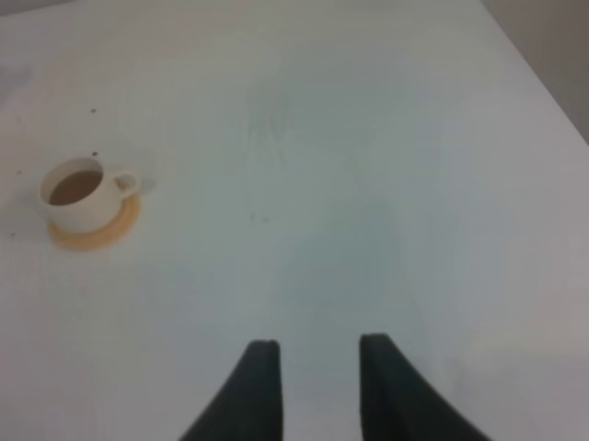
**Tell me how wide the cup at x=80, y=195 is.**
Roughly 5.8 centimeters

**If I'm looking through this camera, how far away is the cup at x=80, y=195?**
Roughly 47.2 centimeters

